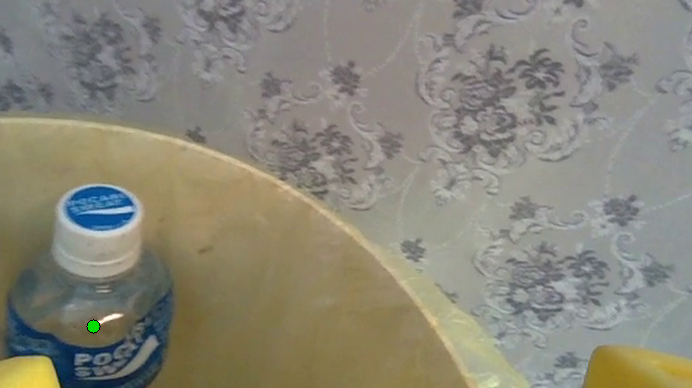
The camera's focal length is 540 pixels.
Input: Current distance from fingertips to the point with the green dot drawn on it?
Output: approximately 13.8 centimetres
